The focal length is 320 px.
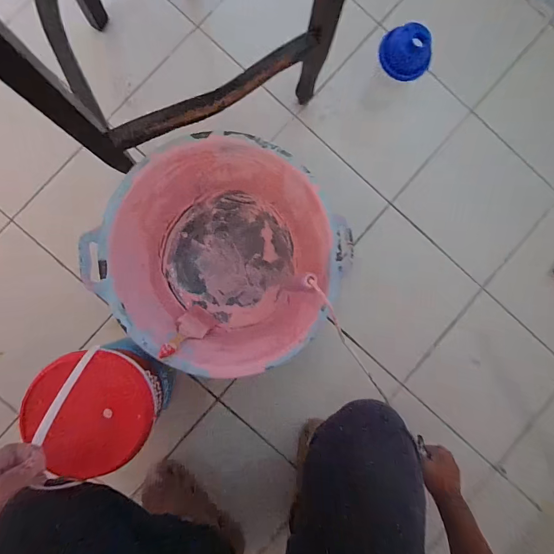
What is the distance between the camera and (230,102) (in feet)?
1.735

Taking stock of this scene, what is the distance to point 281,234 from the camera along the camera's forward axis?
2.352ft

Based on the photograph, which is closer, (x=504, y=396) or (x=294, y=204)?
(x=294, y=204)

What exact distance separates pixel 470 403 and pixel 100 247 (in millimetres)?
1062

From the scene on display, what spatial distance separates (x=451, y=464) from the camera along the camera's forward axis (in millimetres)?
616

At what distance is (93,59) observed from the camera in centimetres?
70.8

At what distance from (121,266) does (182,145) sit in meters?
0.243

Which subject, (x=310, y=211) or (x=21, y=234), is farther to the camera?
(x=21, y=234)

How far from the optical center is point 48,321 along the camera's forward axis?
76.8 centimetres

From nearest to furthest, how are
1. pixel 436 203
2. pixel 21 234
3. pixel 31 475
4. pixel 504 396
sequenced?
1. pixel 31 475
2. pixel 21 234
3. pixel 504 396
4. pixel 436 203

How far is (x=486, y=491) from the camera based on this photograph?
73.8 centimetres

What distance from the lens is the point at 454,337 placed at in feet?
3.250

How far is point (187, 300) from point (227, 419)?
1.039ft

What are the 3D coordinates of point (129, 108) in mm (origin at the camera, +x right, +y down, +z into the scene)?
(-328, -374, 707)

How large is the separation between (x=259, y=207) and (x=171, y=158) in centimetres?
21.6

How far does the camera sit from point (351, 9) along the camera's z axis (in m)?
0.751

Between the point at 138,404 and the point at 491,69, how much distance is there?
3.530 feet

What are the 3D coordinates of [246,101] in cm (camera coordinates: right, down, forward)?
(-6.8, -38.4, 69.5)

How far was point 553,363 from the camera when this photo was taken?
0.805m

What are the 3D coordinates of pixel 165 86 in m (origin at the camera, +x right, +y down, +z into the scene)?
(-0.258, -0.441, 0.734)

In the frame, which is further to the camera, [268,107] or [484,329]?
[484,329]

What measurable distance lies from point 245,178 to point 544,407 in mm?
945

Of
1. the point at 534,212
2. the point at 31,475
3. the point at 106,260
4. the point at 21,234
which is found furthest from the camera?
the point at 534,212
